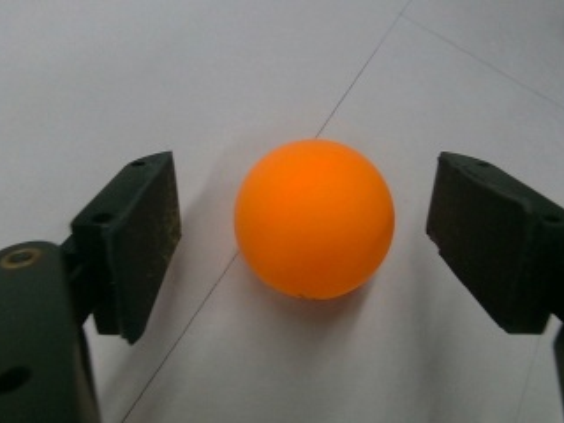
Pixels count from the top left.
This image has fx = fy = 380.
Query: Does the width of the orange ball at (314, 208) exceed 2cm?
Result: Yes
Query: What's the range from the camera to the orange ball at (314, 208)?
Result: Around 3.2in
